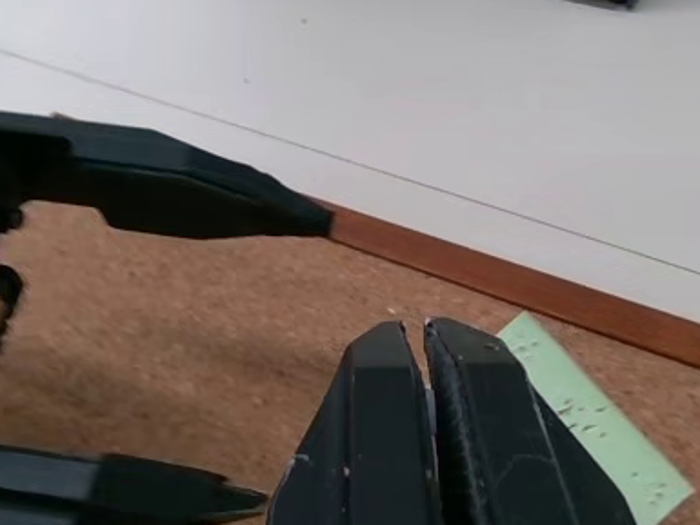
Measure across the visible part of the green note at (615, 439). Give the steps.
Actual size ≈ 7.8 cm
Endpoints: (523, 313), (670, 514)
Apparent size = √((670 − 523)² + (514 − 313)²) = 249 px
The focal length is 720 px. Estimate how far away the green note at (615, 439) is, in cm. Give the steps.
Distance from the camera = focal length × actual size / apparent size = 720 × 7.8 / 249 = 22.6 cm
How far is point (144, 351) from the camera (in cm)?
24.1
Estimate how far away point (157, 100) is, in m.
0.379
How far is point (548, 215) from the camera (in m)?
0.298
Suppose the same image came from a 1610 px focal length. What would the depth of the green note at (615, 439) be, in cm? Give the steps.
Distance from the camera = focal length × actual size / apparent size = 1610 × 7.8 / 249 = 50.4 cm
